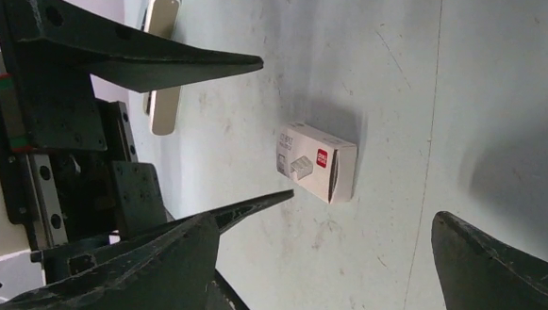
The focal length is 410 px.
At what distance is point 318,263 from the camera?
0.244m

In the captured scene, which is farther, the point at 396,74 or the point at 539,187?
the point at 396,74

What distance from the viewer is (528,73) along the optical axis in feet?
0.403

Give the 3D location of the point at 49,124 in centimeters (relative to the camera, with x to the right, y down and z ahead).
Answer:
(-9.0, -1.2, 17.7)

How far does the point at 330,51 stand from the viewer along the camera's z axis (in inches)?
8.56

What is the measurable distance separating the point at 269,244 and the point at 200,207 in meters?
0.157

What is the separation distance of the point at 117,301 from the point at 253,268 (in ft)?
0.844

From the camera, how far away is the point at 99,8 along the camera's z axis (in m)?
0.739

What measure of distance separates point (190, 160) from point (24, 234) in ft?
0.925

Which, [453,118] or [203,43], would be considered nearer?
[453,118]

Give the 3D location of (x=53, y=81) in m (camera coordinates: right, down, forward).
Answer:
(-0.092, -0.031, 0.184)

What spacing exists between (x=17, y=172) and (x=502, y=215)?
189 mm

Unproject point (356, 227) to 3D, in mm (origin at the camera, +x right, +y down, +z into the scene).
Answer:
(43, 38, 208)

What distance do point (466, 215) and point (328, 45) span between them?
0.117 m

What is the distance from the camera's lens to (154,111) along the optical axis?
18.36 inches

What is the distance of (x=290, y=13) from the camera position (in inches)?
9.91

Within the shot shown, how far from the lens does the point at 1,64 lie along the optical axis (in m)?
0.175

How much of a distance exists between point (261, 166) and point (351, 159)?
0.370 ft

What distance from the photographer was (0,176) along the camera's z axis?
0.176m

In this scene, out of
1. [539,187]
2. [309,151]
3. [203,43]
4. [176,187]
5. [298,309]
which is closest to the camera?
[539,187]

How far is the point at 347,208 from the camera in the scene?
0.214 meters

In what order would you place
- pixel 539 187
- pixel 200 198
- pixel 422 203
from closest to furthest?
pixel 539 187 < pixel 422 203 < pixel 200 198

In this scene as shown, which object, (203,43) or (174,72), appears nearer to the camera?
(174,72)
